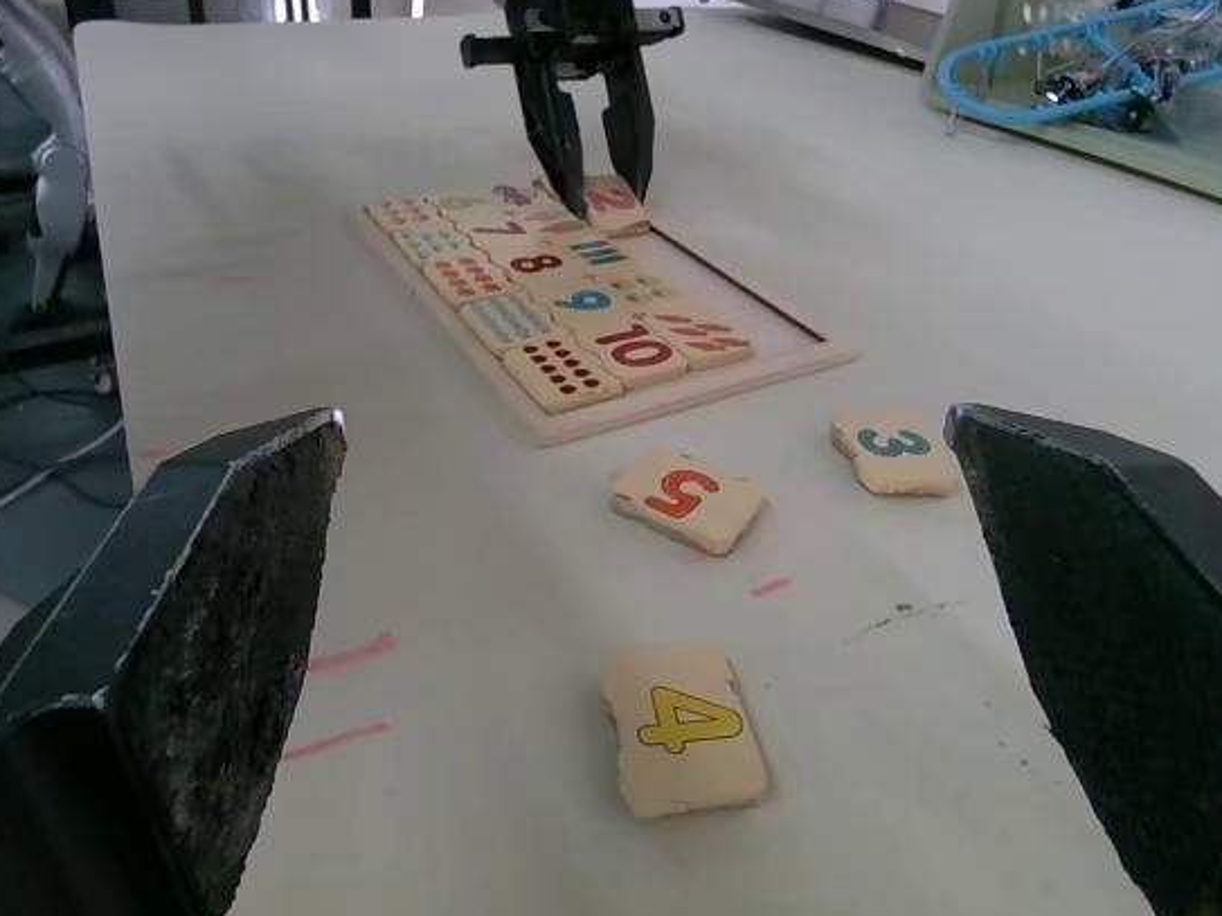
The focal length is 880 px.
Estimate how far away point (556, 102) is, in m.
0.381
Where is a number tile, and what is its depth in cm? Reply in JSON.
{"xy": [694, 503], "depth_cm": 22.9}
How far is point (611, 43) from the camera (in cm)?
38.0
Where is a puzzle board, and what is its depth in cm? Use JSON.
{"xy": [791, 345], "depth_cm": 31.1}
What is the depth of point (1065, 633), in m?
0.080
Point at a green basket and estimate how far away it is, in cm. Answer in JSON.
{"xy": [1216, 142], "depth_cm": 52.6}
